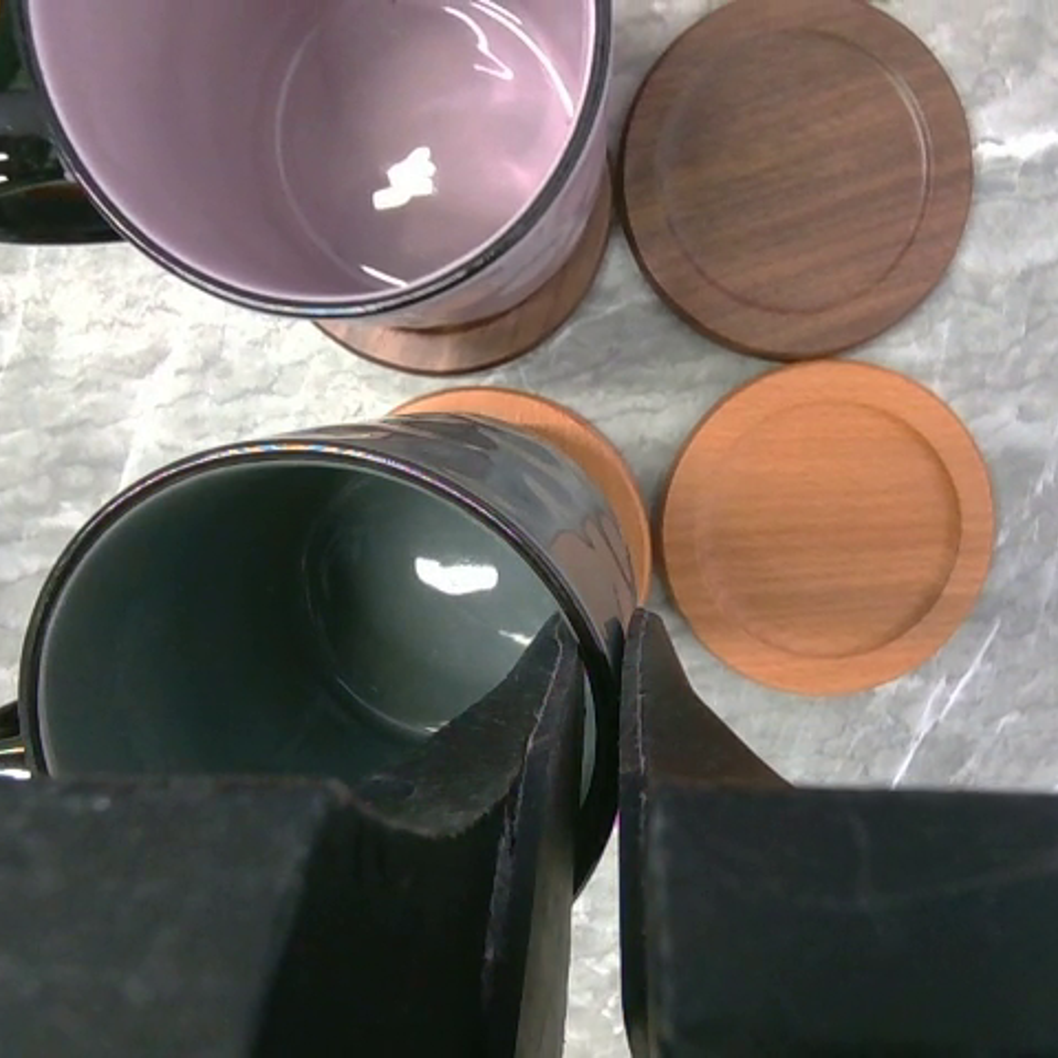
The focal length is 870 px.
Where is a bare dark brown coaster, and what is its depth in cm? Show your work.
Position in the image: (801, 164)
Endpoints: (622, 179), (970, 179)
Size in pixels = 970 − 622 = 348 px
Actual size ≈ 8.8 cm
Depth = focal length × actual size / size in pixels = 870 × 8.8 / 348 = 22.0 cm
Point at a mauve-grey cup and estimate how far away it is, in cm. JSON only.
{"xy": [393, 159], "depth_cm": 21.1}
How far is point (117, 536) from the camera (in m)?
0.125
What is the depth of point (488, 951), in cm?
5.7
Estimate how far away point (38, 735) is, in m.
0.130
